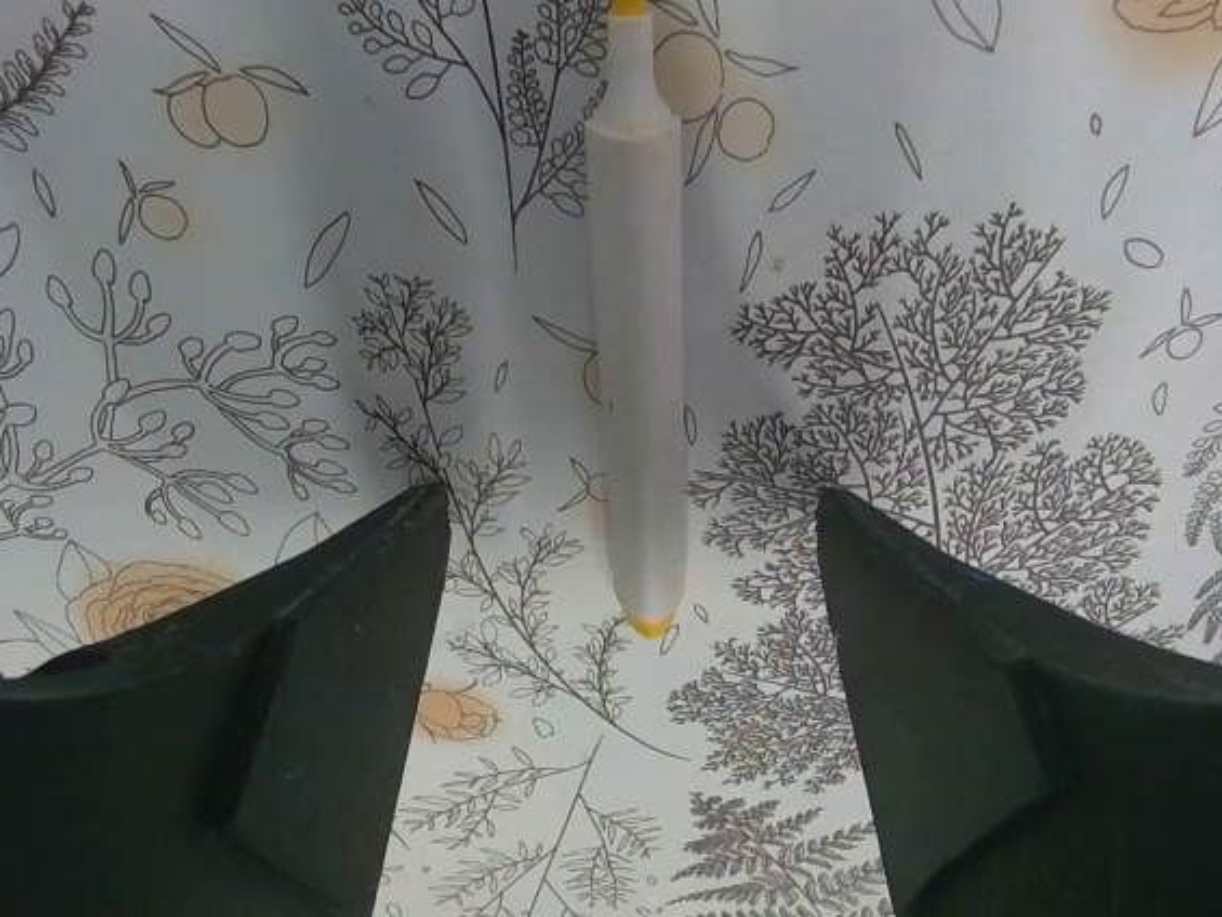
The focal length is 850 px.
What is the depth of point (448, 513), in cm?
15.0
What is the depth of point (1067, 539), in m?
0.161
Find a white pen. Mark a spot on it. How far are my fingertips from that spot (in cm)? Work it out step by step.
Where the fingertips would meet: at (628, 508), depth ≈ 14.9 cm
White pen: at (632, 133), depth ≈ 11.6 cm
Forward = object depth − fingertip depth = 11.6 − 14.9 = -3.3 cm
Right of the fingertips ≈ 0.1 cm
Down from the fingertips ≈ -5.5 cm
Total distance = √(forward² + right² + down²) = √((-3.3)² + 0.1² + (-5.5)²) = 6.4 cm
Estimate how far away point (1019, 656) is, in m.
0.076
